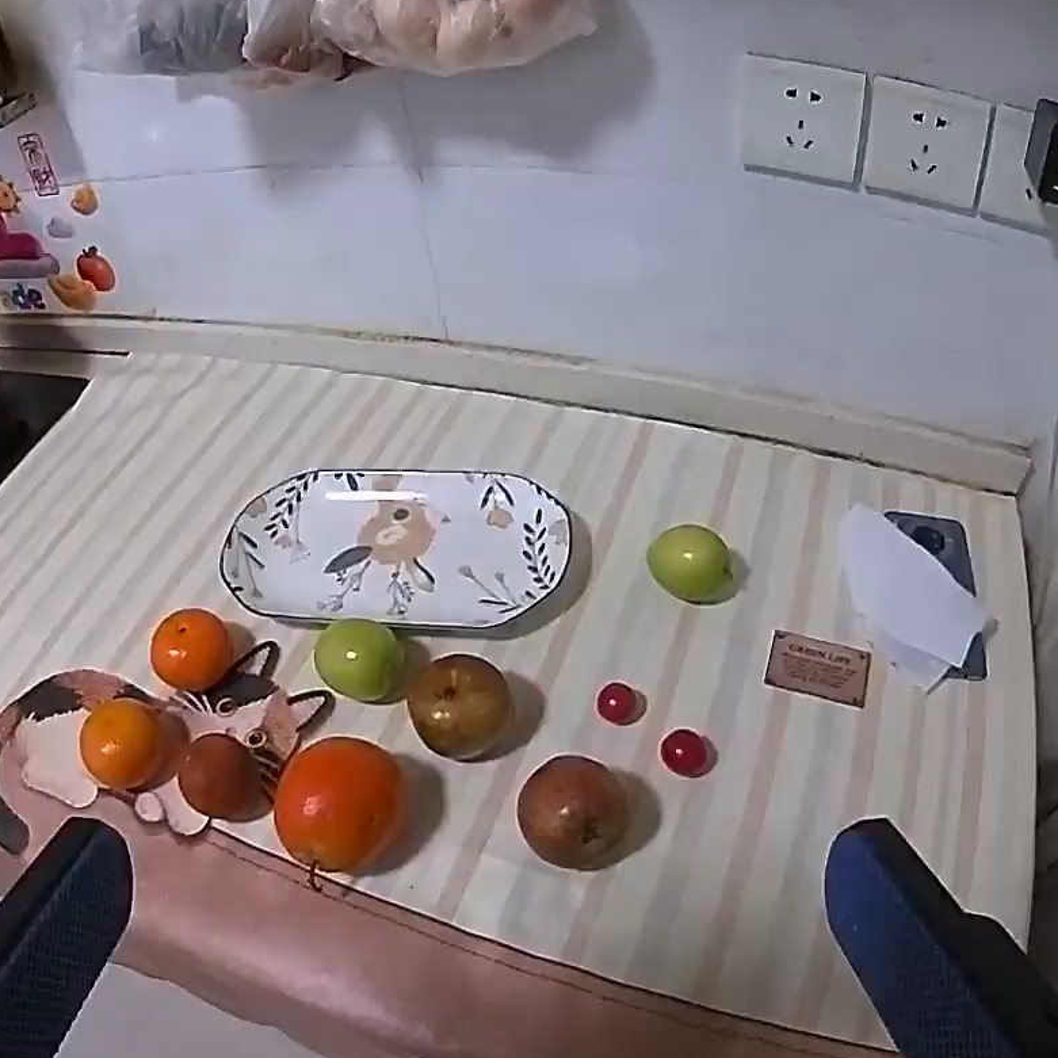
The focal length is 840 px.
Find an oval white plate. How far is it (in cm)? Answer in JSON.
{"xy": [404, 549], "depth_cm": 65.3}
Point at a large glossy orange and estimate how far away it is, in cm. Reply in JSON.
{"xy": [336, 805], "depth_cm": 46.1}
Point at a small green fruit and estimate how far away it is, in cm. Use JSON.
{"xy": [359, 659], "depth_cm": 54.8}
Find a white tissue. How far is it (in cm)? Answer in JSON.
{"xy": [924, 622], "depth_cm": 52.9}
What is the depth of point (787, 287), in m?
0.598
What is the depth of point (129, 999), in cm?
114.7
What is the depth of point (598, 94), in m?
0.530
